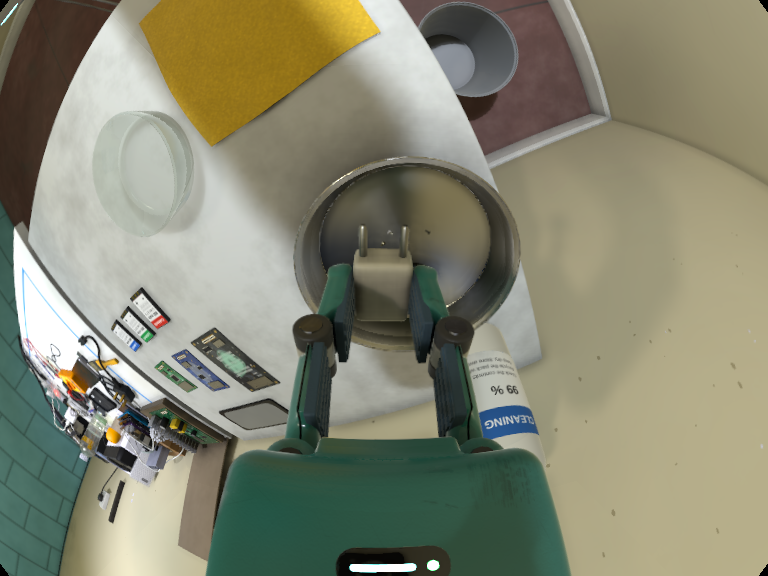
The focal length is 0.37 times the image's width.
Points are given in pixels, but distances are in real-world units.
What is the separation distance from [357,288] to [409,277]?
1.00 inches

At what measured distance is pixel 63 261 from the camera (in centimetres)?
20.8

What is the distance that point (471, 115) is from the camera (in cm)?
76.6

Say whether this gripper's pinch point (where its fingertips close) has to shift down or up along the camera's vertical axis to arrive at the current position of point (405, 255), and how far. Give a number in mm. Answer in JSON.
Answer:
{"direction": "up", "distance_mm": 22}

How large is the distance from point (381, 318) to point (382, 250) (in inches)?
1.39

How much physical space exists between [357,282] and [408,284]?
2.4cm

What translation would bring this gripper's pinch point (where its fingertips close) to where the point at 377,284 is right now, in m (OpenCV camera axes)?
(-0.002, -0.008, -0.002)

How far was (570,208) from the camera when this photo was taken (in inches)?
18.40

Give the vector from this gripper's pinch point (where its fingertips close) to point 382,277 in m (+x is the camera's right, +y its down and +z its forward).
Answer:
(0.000, -0.011, -0.004)

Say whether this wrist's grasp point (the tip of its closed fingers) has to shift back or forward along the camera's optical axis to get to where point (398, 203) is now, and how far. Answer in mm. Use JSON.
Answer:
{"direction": "forward", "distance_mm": 46}

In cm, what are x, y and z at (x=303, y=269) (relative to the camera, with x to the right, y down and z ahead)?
(-5.4, -1.2, 18.4)

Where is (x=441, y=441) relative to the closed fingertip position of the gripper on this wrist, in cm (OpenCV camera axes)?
(1.4, 2.8, -7.9)

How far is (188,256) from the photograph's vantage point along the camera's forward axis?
21.6 centimetres

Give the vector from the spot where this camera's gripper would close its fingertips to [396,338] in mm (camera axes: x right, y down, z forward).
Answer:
(11, 35, 94)

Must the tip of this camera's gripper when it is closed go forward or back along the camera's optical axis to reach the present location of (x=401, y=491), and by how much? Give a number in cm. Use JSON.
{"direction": "back", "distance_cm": 9.3}

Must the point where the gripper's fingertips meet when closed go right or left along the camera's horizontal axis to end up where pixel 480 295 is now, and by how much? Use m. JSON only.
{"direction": "right", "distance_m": 0.076}

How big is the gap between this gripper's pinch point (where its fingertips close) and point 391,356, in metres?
0.17

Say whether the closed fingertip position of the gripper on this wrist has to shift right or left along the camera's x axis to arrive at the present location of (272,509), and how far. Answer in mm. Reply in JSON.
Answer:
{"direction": "left", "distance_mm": 20}

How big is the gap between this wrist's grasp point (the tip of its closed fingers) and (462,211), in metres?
0.09

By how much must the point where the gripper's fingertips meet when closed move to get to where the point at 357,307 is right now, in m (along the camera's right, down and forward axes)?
(-0.013, 0.003, 0.007)
